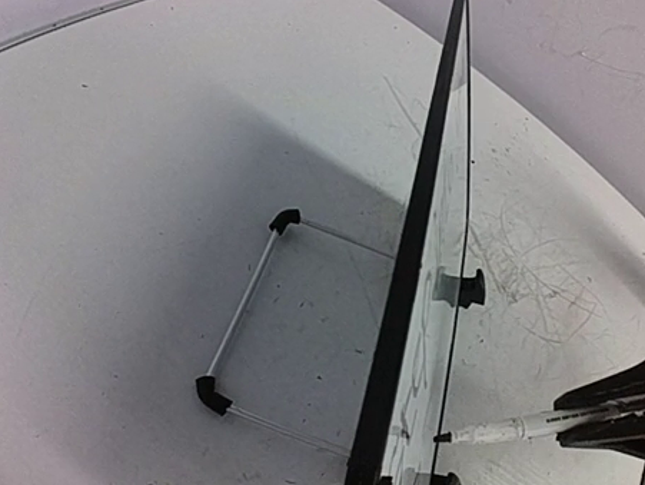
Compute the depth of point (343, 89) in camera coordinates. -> 50.8 centimetres
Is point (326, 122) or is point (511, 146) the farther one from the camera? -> point (511, 146)
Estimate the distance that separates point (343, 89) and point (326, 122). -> 6.8 centimetres
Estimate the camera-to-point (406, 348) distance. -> 10.1 centimetres
